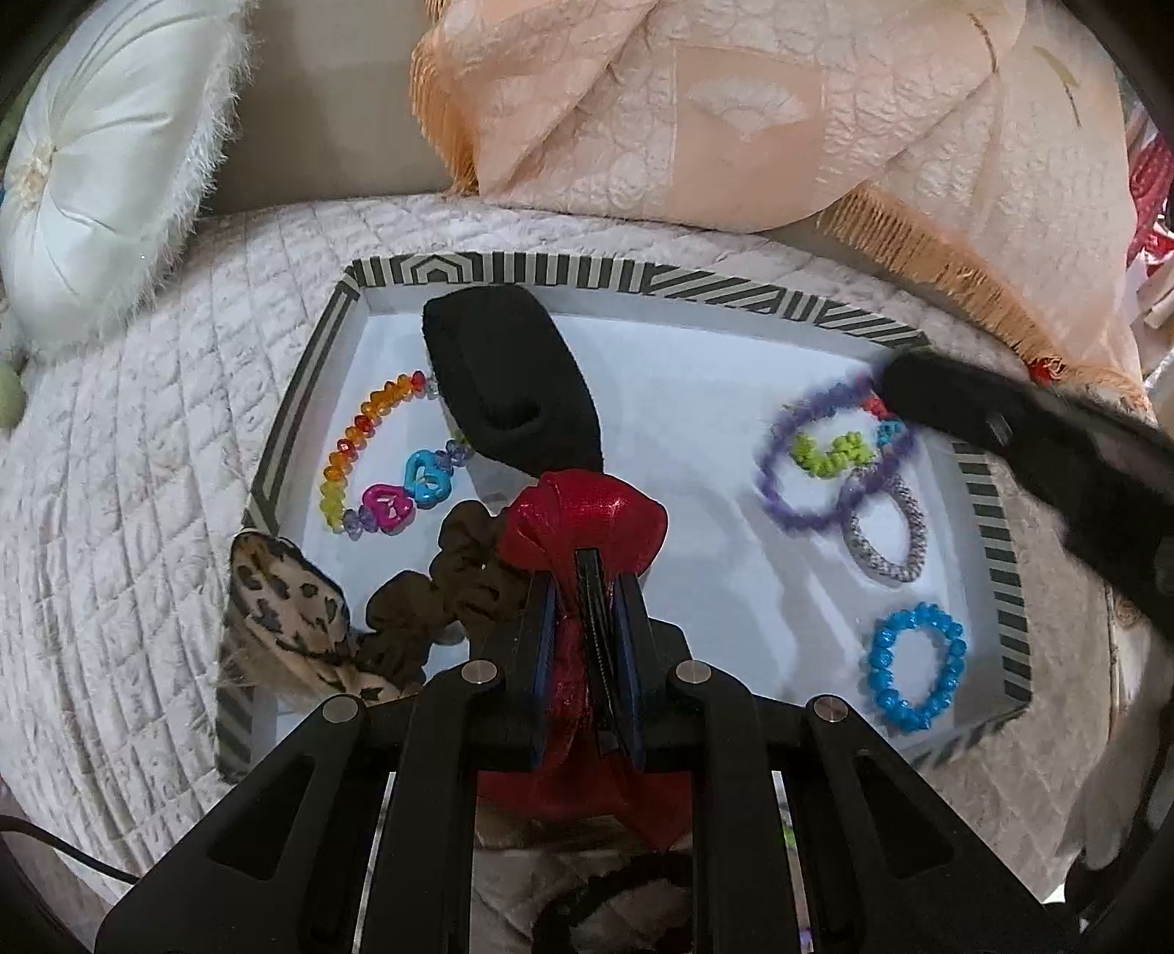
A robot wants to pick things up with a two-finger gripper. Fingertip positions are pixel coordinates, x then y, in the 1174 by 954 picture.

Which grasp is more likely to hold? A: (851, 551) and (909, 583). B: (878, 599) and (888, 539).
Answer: B

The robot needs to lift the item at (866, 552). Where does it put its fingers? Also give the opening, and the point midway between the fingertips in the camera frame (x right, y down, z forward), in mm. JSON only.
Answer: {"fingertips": [[870, 595], [887, 539]], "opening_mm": 32, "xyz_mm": [136, 39, 171]}

